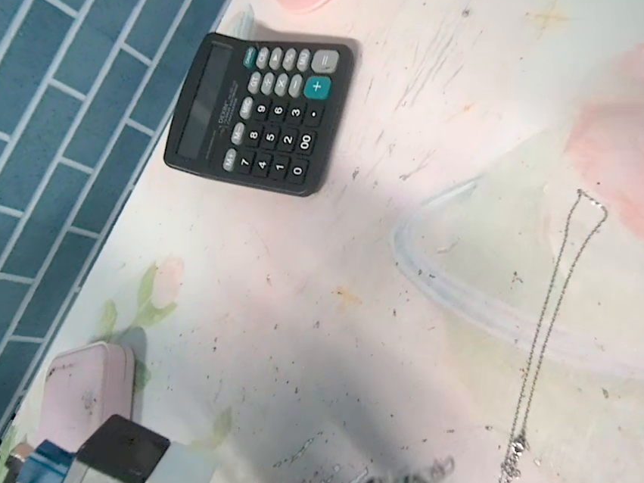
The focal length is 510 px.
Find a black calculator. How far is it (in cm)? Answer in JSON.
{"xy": [259, 104], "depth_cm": 42.0}
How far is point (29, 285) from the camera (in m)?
0.544
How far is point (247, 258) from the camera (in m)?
0.412
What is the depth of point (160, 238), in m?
0.473
